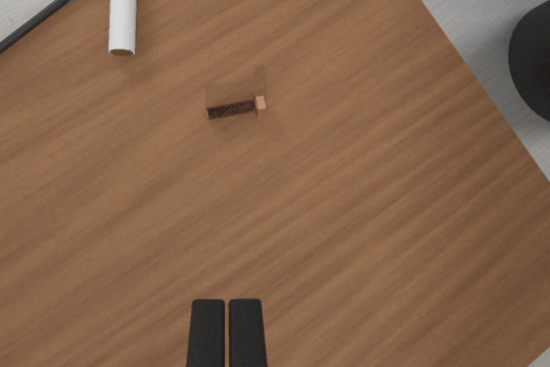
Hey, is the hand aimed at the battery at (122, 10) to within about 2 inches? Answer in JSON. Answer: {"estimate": false}
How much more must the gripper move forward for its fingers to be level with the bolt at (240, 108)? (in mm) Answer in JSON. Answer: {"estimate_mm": 159}
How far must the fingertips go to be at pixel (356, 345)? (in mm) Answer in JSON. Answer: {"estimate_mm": 176}
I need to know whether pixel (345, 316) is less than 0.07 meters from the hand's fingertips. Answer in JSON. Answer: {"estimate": false}
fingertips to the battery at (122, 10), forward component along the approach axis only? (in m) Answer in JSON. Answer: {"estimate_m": 0.175}
